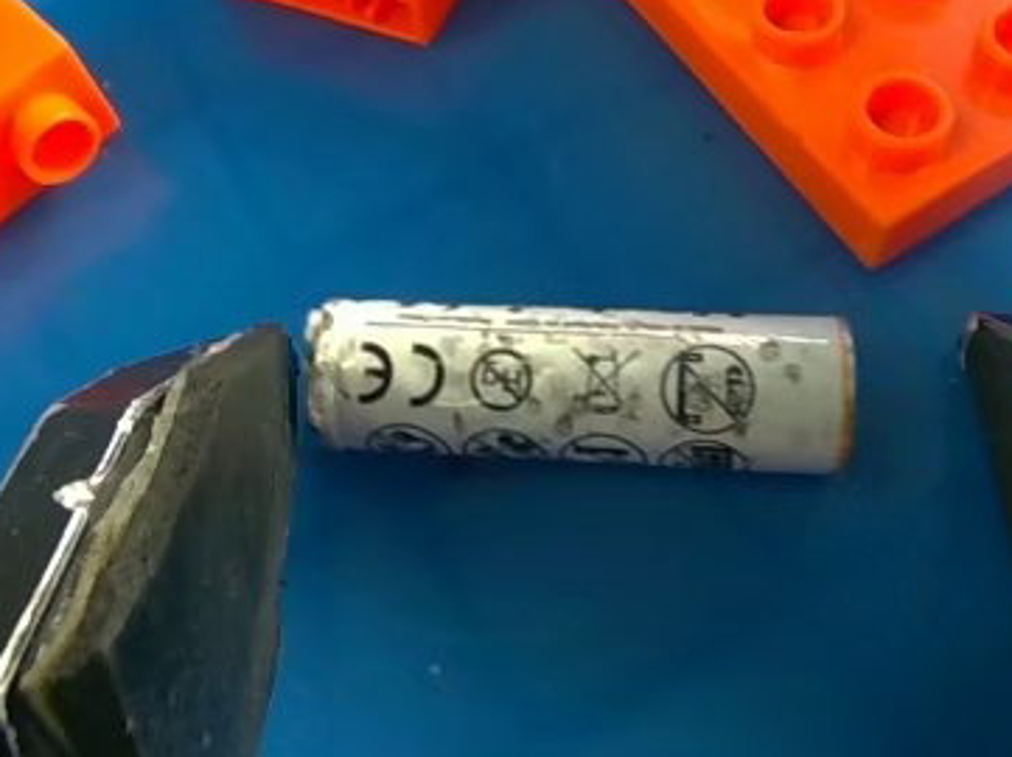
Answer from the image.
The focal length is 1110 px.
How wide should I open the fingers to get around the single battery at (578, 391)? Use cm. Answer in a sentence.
It's about 1.3 centimetres across.
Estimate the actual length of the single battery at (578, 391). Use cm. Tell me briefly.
About 4.6 centimetres.
